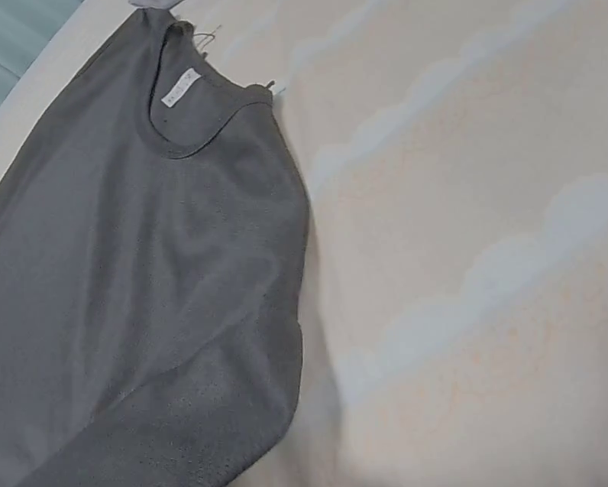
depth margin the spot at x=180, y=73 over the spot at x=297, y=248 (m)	0.134
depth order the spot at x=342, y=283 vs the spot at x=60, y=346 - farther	spot at x=60, y=346
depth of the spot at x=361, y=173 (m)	0.155
